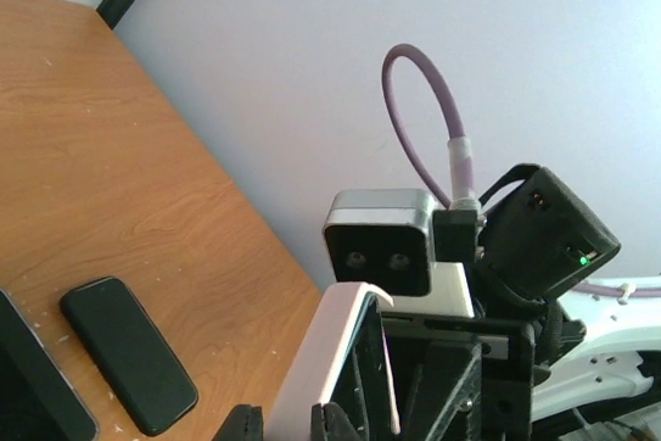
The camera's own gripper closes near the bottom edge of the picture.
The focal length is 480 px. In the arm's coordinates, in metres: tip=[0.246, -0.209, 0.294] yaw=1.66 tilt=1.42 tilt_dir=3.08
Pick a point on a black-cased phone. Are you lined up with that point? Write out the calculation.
Black-cased phone: pixel (124, 342)
Spot straight below the gripper: (285, 434)
Gap right in the image: about 0.063 m, ignoring height (the point only appears left of the landing spot because of the viewpoint)
Gap up in the image: about 0.246 m
Image right, in the arm's axes = (cos(yaw), sin(yaw)) = (cos(1.66), sin(1.66)) = (-0.089, 0.996)
Image up, in the arm's axes = (-sin(yaw), cos(yaw)) = (-0.996, -0.089)
Move = gap right * image right + gap up * image up = 0.063 * (-0.089, 0.996) + 0.246 * (-0.996, -0.089) = (-0.251, 0.041) m
Target = tip + move = (0.246, -0.209) + (-0.251, 0.041) = (-0.005, -0.168) m
Length of the move = sqrt((-0.251)^2 + 0.041^2) = 0.254 m
Lined up (within 0.02 m)? 0.254 >= 0.02, so no
